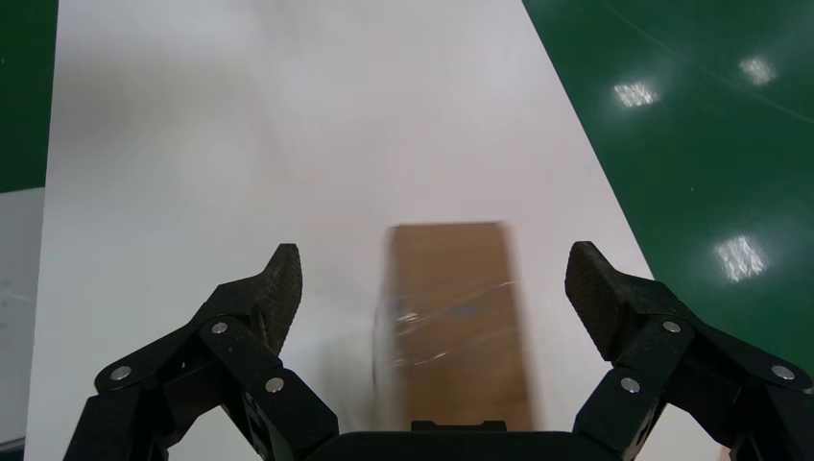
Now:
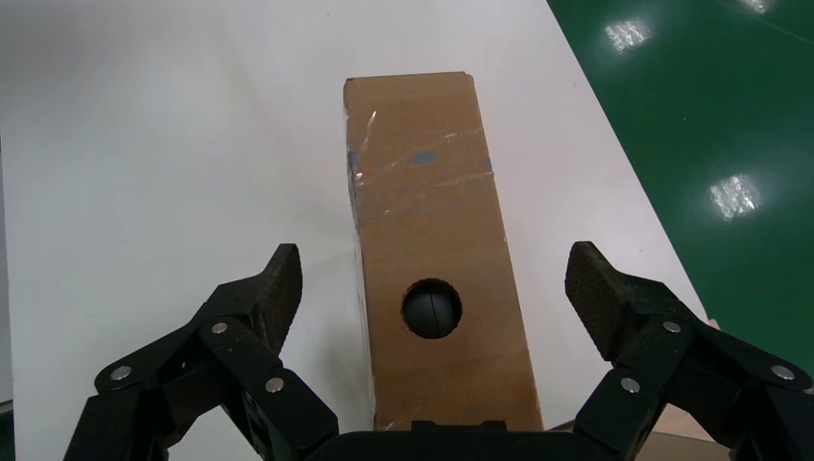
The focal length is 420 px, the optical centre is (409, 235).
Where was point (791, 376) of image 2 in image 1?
on the gripper
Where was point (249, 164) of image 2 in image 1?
[274, 236]
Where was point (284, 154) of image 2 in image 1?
[309, 228]
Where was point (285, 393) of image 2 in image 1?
on the gripper
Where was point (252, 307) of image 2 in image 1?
on the gripper
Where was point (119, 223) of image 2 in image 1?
[145, 286]
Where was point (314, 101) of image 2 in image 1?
[340, 178]
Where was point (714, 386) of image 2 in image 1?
on the gripper
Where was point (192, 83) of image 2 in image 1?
[226, 153]
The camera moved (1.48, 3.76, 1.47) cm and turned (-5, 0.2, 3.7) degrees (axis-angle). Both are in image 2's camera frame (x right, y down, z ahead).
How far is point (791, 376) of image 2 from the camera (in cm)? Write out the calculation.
Same point in image 1: it moves with the camera, so can't triangulate
Depth by eye ~ 8.6 cm
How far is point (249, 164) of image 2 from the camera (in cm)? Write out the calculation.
Same point in image 1: (274, 236)
Lens distortion: small
Corrected for the turn = (274, 236) rotated by (5, -0.2, -3.7) degrees = (271, 208)
Disparity in y = 208 - 164 = 44 px
Pixels from centre = 208 - 235 = -27 px
Depth = (focal length * move down - pixels from centre * move ahead) / disparity = (420 * 3.76 - (-27) * 1.47) / 44 = (1579.2 - (-39.69)) / 44 = 1618.89 / 44 = 36.8 cm
